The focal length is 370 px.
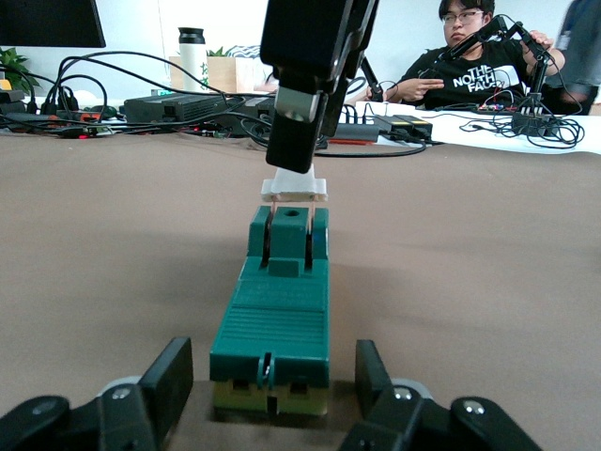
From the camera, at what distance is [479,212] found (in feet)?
1.106

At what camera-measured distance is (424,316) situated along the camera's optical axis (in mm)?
196

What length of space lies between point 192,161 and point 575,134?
0.755 m

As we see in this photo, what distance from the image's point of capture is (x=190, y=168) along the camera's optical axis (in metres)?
0.456

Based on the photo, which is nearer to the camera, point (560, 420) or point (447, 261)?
point (560, 420)

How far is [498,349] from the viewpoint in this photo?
174 millimetres

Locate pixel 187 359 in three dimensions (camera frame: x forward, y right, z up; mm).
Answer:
(149, -48, -53)

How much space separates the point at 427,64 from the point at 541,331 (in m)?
1.742

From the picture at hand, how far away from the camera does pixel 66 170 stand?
0.437m

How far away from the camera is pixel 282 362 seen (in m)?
0.129

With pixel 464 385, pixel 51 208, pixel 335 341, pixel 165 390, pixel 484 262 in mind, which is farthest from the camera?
pixel 51 208

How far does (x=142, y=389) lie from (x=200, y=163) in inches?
15.56

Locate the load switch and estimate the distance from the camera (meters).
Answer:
[272,309], 0.153 meters

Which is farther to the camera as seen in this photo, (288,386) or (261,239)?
(261,239)

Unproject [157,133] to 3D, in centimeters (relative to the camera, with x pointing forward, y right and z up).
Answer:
(66.7, -26.9, 17.7)

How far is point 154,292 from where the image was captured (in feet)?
0.695

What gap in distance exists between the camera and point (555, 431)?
0.135 meters

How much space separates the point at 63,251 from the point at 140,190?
0.134 meters
